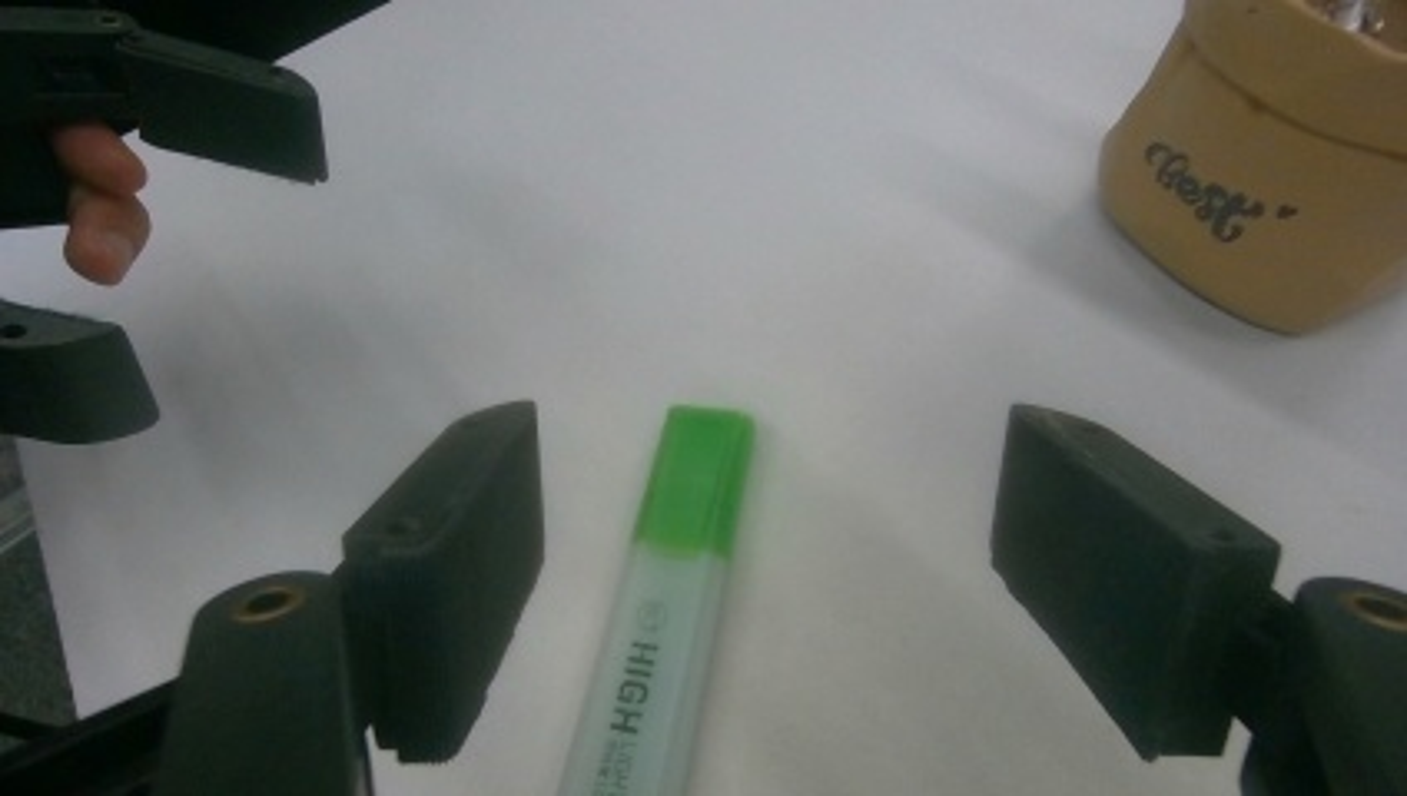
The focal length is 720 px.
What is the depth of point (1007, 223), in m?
0.22
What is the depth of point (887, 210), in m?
0.23
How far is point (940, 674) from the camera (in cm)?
15.8
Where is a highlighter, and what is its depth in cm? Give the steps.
Location: (665, 611)
Edges: (617, 595), (717, 620)
Size in the image = √((717 − 617)² + (620 − 595)²) = 103 px
Actual size ≈ 2.4 cm
Depth = focal length × actual size ÷ size in the image = 720 × 2.4 ÷ 103 = 16.8 cm
